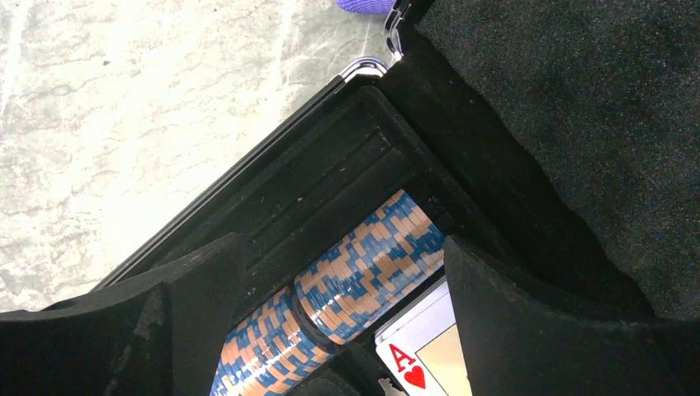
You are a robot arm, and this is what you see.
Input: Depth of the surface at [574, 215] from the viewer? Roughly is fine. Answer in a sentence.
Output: The camera sees the surface at [574, 215] at a depth of 15 centimetres.
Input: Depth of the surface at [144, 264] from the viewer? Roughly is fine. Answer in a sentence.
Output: The camera sees the surface at [144, 264] at a depth of 17 centimetres.
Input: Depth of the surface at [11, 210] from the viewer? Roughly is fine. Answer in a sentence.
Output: The camera sees the surface at [11, 210] at a depth of 20 centimetres.
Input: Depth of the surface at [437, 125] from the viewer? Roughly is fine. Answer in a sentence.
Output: The camera sees the surface at [437, 125] at a depth of 15 centimetres.
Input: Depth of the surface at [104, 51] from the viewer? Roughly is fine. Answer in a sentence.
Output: The camera sees the surface at [104, 51] at a depth of 20 centimetres.
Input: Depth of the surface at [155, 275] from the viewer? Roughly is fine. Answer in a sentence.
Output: The camera sees the surface at [155, 275] at a depth of 10 centimetres.
